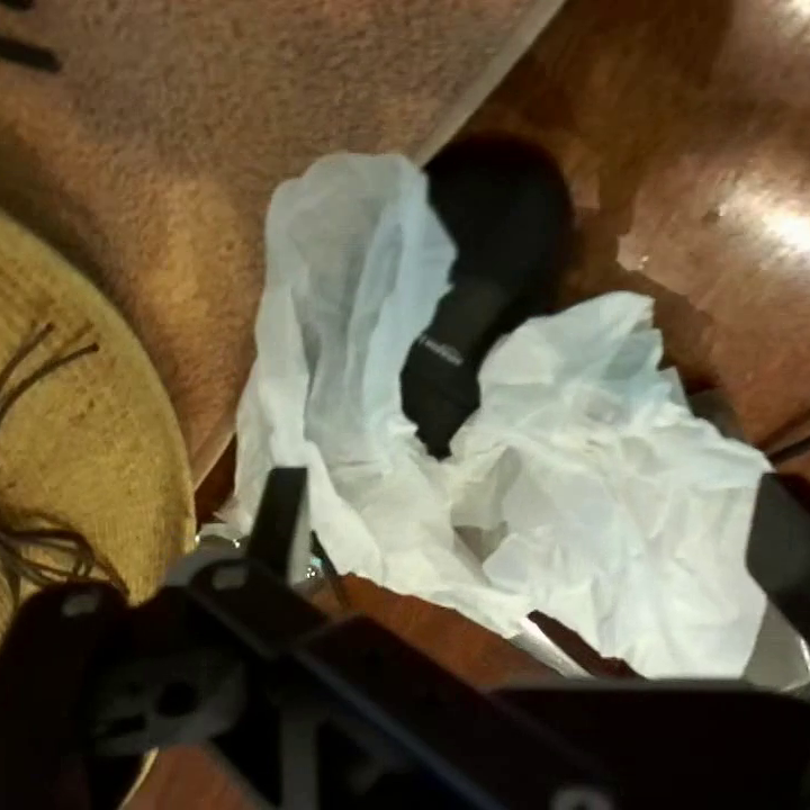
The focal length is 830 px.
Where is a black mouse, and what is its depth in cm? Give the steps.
Position in the image: (497, 181)
Opposite edges: (474, 410), (506, 138)
Apparent size = √((506 - 474)² + (410 - 138)²) = 274 px
Actual size ≈ 7.4 cm
Distance = focal length × actual size / apparent size = 830 × 7.4 / 274 = 22.4 cm
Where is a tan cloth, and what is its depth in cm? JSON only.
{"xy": [133, 150], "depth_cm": 22.3}
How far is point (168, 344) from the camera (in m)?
0.250
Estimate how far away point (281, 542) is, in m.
0.127
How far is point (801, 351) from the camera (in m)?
0.242
